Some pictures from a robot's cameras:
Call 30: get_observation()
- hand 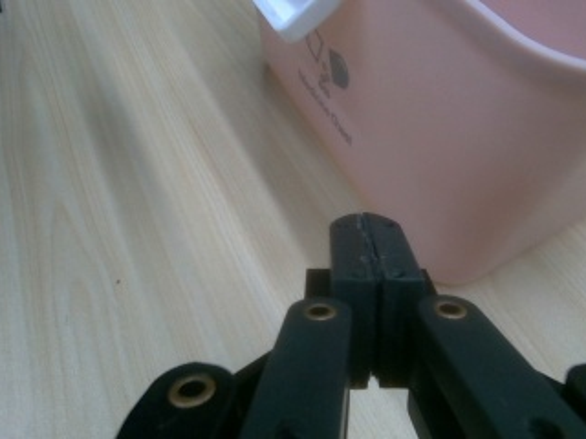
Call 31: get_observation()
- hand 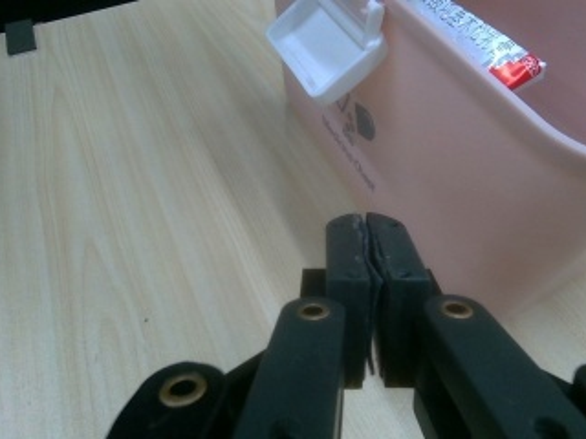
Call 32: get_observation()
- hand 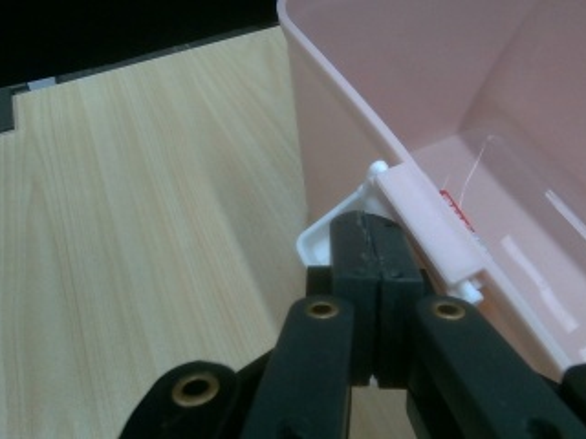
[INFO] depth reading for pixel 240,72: 310 mm
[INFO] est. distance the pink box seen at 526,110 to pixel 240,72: 204 mm
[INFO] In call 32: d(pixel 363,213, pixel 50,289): 197 mm
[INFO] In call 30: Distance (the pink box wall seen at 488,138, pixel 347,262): 58 mm
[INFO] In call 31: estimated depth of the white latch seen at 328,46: 143 mm
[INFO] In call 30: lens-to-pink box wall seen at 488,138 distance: 106 mm
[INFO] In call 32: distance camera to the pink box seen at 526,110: 234 mm
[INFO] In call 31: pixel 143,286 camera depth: 213 mm
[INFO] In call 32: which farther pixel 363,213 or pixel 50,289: pixel 50,289
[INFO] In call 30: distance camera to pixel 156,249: 206 mm
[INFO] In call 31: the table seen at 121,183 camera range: 251 mm
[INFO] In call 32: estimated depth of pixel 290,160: 263 mm
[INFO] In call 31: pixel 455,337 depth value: 61 mm
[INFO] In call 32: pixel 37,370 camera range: 198 mm
